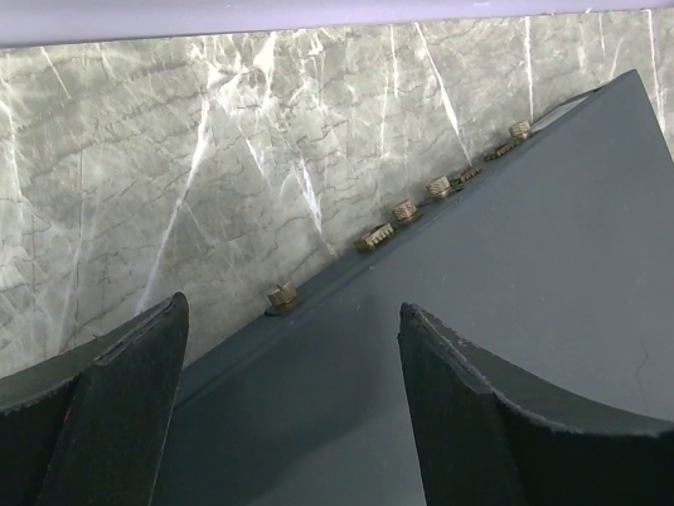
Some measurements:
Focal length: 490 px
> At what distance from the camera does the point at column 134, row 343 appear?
approx. 10.6 centimeters
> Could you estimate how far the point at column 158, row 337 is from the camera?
approx. 12.2 centimeters
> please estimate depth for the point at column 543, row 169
approx. 22.2 centimeters
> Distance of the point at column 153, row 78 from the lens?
approx. 18.3 centimeters
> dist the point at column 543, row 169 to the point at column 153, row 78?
approx. 16.9 centimeters
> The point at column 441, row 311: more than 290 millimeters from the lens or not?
no
